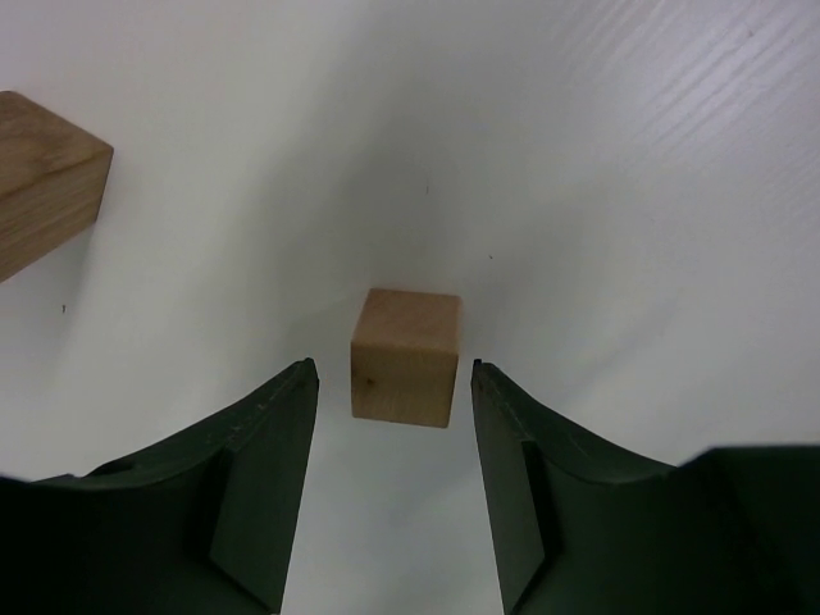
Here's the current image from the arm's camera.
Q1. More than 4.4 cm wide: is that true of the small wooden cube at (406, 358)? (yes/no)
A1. No

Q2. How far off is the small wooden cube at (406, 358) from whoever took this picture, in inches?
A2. 5.4 in

